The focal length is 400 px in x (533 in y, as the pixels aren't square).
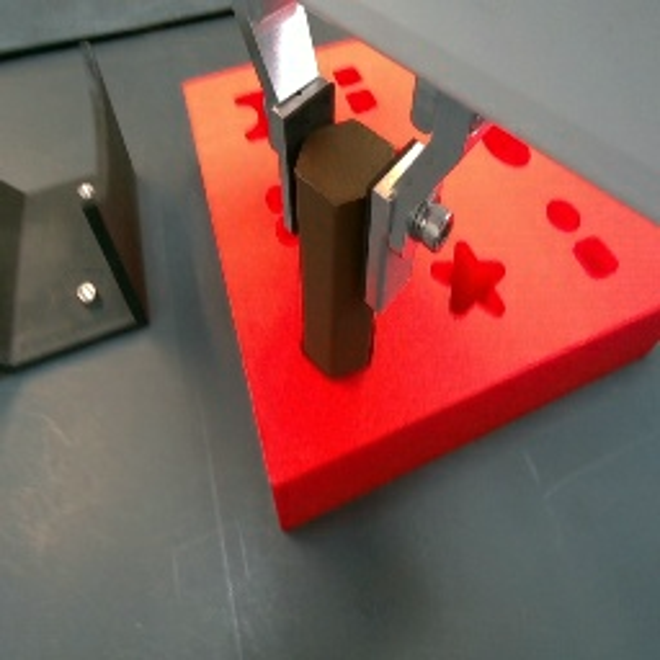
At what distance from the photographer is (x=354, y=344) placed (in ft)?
0.52

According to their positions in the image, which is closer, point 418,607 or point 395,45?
point 395,45

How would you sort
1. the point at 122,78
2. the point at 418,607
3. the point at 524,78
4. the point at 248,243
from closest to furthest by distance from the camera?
the point at 524,78 → the point at 418,607 → the point at 248,243 → the point at 122,78

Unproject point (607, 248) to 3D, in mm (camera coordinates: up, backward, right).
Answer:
(31, -205, 146)

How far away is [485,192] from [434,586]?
0.512 ft

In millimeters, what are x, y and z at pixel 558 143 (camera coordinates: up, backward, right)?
(22, -63, 37)

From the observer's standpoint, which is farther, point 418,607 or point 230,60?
point 230,60

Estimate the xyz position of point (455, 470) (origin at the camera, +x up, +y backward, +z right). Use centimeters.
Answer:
(-5.3, -20.3, 6.7)

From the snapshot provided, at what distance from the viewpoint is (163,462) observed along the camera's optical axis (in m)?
0.20

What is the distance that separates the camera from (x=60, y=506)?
0.19 meters

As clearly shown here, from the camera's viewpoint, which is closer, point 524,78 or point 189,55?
point 524,78

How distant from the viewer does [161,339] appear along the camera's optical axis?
23.9cm

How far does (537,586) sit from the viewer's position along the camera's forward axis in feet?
0.59

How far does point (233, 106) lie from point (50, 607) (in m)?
0.23

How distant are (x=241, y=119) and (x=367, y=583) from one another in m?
0.21

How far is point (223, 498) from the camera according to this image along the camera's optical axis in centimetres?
19.6

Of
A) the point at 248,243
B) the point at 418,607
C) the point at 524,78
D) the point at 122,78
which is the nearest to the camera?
the point at 524,78

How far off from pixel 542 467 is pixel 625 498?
1.53 inches

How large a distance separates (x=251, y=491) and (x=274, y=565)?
0.03 m

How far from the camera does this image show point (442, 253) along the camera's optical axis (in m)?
0.20

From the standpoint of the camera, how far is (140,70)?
0.38m

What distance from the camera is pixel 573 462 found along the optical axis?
20.4 cm

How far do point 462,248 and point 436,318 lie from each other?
0.138ft
